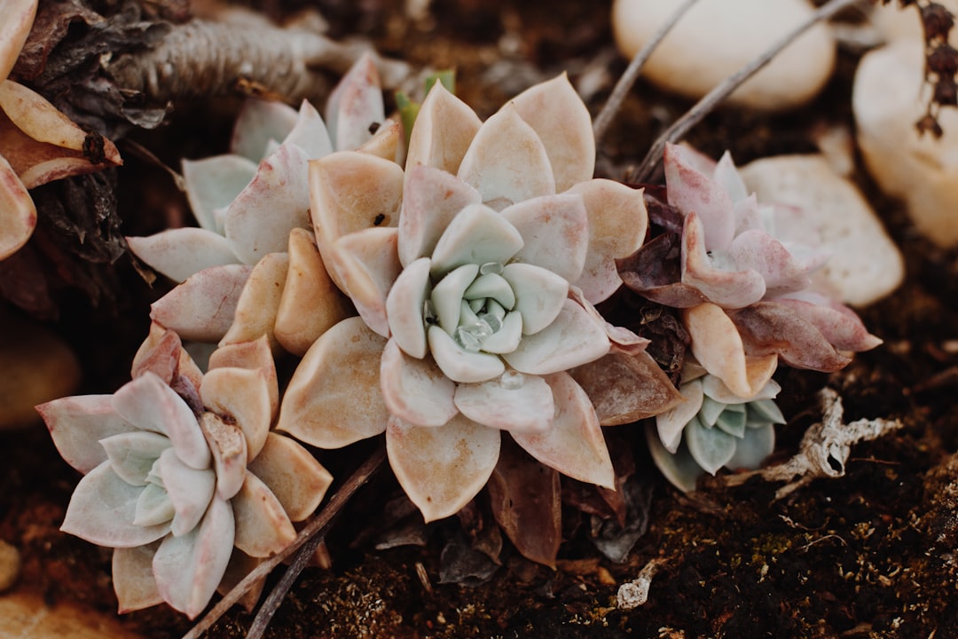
(1) how wide would u say the pink-edged leaf at (x=336, y=389) is
Report lengths in m. Number only.
Solution: 0.027
(2) What gripper opening do I need for the large pale succulent rosette at (x=468, y=294) in m? Number only.
Solution: 0.088
(3) What depth would a depth sensor at the camera report for the succulent plant cluster at (x=430, y=327) in m? Number only.
Solution: 0.242
(4) what is distance of the pink-edged leaf at (x=336, y=389) to the camera
Report lengths in m. Number only.
Solution: 0.245
